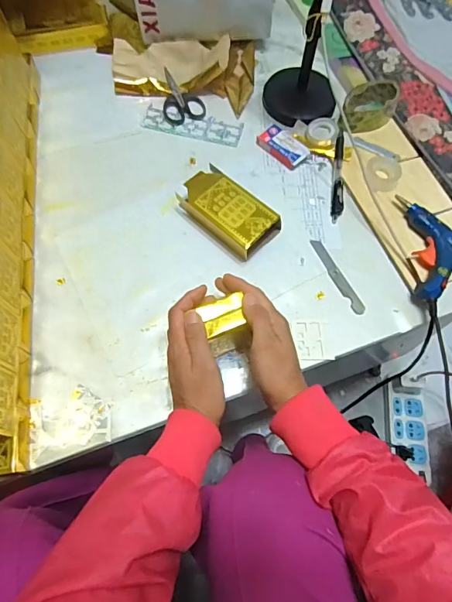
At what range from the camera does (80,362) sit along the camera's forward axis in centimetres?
51.2

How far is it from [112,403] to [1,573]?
19.4cm

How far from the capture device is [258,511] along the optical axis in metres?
0.356

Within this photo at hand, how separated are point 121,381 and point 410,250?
0.387 meters

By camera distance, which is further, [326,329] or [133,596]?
[326,329]

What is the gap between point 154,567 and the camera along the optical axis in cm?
33.3

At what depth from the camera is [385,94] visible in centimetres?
65.0

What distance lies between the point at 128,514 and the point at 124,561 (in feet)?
0.105

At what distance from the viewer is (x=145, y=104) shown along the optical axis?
659mm

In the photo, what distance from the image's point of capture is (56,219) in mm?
581

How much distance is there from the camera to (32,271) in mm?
550

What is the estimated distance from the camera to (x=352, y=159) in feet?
2.005

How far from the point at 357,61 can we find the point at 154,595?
4.116ft

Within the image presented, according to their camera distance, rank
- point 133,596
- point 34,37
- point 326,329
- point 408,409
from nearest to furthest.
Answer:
point 133,596
point 326,329
point 34,37
point 408,409

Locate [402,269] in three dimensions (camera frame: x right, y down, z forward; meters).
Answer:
(0.220, -0.039, 0.549)

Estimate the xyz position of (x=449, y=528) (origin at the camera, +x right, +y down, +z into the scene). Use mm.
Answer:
(160, 163, 317)

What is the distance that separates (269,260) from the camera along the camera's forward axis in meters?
0.562

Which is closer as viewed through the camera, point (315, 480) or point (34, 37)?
point (315, 480)

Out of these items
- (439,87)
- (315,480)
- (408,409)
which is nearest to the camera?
(315,480)

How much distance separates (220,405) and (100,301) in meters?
0.214

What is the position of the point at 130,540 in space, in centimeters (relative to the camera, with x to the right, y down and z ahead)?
(-6.9, 17.3, 32.0)

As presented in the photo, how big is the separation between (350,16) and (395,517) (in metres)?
1.288

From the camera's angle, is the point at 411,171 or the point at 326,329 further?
the point at 411,171
